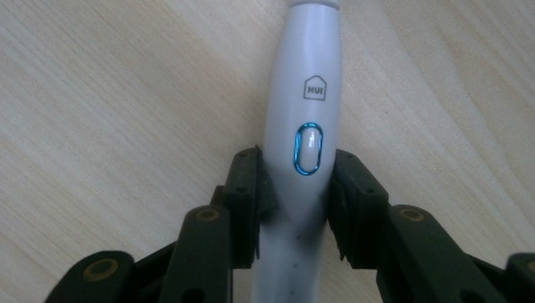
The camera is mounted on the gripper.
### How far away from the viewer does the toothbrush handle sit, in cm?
Around 8.3 centimeters.

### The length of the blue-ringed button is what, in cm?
It's about 1.6 centimeters long.

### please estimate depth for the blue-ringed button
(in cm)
It's 8.2 centimeters away.

